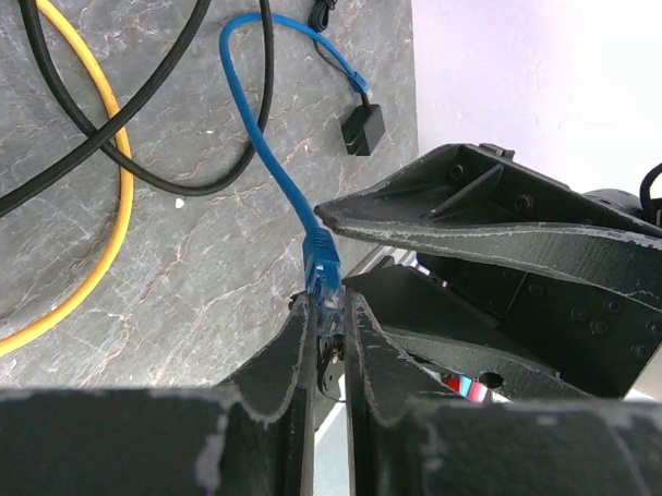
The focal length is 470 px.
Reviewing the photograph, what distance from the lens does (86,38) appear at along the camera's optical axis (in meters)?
0.239

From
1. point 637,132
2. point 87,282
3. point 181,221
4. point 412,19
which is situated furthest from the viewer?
point 412,19

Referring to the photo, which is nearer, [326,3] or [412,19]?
[326,3]

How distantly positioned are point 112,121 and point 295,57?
0.686ft

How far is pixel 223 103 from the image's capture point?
1.081 feet

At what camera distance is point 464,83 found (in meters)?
0.670

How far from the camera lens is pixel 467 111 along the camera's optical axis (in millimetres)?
685

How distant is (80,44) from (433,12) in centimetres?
54.3

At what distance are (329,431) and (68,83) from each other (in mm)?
215

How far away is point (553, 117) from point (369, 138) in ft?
1.028

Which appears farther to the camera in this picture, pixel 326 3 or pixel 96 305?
pixel 326 3

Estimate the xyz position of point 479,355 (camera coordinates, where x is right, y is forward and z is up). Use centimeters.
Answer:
(5.4, 17.2, -3.9)

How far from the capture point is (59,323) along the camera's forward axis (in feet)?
0.790

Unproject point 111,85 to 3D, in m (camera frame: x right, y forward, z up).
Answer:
(-0.118, 0.254, 0.088)

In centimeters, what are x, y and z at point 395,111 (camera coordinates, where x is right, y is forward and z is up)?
(8.3, 60.5, 17.5)

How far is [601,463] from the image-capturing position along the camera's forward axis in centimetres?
3.1

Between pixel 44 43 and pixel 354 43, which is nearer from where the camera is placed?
pixel 44 43

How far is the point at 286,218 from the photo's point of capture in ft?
1.352

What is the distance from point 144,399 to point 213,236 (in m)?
0.309

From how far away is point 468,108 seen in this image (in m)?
0.682

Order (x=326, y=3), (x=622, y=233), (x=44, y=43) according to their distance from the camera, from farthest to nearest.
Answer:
(x=326, y=3)
(x=44, y=43)
(x=622, y=233)

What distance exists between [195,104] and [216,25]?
0.190 ft

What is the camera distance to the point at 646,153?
60.4cm
